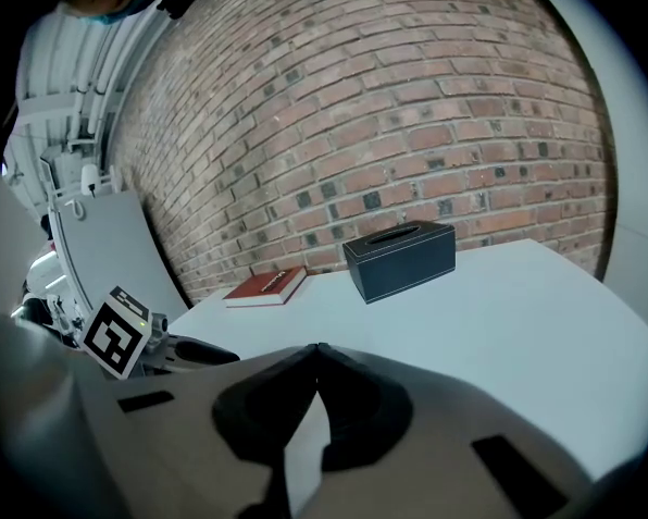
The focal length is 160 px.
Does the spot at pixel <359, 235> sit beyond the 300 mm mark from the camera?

yes

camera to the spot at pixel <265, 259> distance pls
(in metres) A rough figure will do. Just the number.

0.56

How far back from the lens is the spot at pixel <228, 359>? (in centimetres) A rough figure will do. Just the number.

19

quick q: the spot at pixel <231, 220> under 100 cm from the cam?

yes

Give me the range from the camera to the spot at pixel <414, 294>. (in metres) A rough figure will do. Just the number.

0.27

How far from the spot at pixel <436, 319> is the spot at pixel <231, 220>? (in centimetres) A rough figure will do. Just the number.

65

